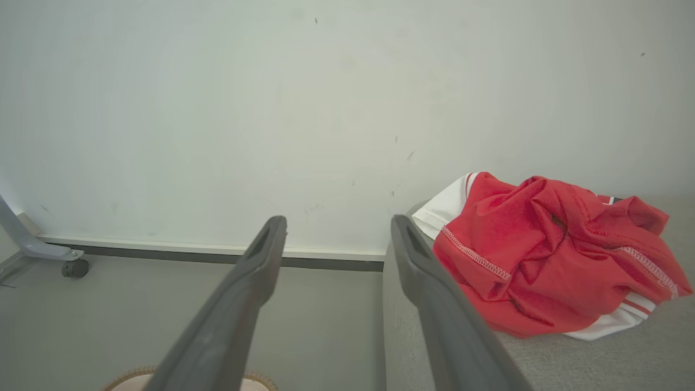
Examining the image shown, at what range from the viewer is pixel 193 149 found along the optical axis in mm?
590

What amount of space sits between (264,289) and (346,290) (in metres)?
0.630

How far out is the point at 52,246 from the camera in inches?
28.87

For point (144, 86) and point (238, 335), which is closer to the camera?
point (238, 335)

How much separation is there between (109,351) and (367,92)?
79.4cm

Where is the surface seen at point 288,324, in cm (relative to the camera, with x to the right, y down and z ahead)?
(-13.9, 25.3, 62.6)

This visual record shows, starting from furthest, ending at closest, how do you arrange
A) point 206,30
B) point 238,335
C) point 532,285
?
1. point 206,30
2. point 532,285
3. point 238,335

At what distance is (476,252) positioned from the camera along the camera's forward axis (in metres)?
0.255

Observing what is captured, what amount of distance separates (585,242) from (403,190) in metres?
0.388

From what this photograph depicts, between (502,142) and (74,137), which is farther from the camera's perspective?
(74,137)

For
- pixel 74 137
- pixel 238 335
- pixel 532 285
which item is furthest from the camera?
pixel 74 137

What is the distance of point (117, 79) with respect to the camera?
520 mm

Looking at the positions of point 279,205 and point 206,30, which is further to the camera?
point 279,205

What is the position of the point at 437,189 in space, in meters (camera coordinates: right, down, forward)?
(0.200, -0.063, 0.579)

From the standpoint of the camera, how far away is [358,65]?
0.466 metres

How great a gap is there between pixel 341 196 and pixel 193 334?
1.829ft

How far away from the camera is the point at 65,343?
0.583 metres

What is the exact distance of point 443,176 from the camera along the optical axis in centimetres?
56.3

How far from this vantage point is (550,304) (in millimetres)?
216

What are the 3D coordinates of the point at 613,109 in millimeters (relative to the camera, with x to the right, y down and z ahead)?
(486, -197, 452)

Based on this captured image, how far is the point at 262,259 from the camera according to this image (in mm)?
91

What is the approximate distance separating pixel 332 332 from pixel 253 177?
40.3cm

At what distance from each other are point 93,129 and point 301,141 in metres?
0.496
